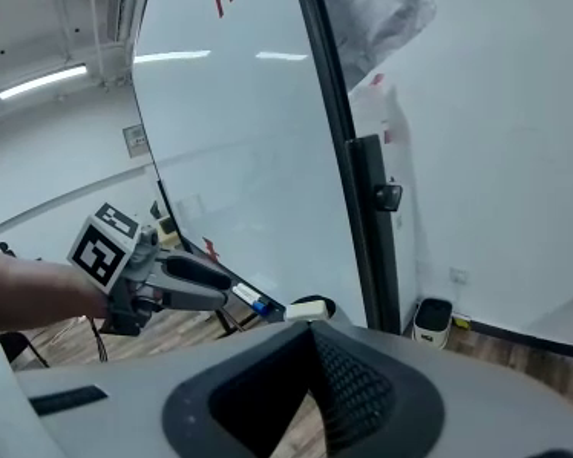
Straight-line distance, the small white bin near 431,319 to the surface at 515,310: 43.6 centimetres.
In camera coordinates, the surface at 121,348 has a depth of 185.0 centimetres.
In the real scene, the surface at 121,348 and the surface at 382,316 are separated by 253.9 centimetres, point to point.
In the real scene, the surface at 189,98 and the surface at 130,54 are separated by 399.6 centimetres, point to point.
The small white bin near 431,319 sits 102.9 centimetres from the camera.
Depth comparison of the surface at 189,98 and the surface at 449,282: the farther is the surface at 449,282.
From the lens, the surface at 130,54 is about 270.7 centimetres away.
